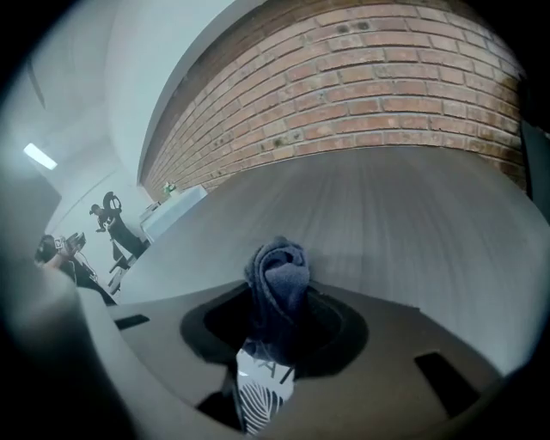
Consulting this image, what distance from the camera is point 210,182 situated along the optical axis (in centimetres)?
97.9

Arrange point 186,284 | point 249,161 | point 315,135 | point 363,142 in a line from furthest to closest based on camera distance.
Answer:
point 249,161, point 315,135, point 363,142, point 186,284

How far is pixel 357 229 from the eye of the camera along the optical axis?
6.40 inches

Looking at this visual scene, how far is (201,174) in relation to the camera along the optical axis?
0.97 metres

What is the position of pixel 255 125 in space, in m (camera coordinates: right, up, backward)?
(-0.091, 0.431, -0.528)

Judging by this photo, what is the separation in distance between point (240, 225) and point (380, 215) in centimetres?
25.8

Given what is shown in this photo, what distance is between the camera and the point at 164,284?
8.04 inches

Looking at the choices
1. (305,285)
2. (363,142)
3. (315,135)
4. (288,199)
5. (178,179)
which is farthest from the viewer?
(178,179)

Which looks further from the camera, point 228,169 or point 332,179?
point 228,169

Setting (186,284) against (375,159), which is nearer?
(186,284)

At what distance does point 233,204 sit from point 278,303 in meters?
0.34

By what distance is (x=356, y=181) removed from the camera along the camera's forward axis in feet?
0.82

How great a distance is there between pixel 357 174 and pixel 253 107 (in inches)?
20.62

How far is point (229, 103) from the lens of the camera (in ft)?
1.62

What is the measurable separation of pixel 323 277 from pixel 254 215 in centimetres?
19.7

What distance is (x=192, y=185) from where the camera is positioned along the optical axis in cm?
114.3

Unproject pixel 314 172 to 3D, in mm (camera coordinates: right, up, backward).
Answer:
(113, 131, -358)

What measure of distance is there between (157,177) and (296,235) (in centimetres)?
233.9

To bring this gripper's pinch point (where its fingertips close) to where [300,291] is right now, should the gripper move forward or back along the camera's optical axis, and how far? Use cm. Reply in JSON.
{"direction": "back", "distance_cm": 2.0}

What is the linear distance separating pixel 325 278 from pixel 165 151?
64.24 inches

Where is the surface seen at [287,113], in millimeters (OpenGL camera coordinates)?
(50, 421, -440)

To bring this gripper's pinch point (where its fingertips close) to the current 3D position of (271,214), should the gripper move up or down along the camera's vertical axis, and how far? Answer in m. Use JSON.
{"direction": "up", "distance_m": 0.059}

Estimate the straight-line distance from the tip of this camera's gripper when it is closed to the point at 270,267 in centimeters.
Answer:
1.9

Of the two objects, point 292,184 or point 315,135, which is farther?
point 315,135

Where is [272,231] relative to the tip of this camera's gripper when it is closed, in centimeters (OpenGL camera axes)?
(0.3, 2.8, -11.6)

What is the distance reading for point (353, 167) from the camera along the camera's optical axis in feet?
0.99

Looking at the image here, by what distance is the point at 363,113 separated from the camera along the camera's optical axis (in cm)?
32.5
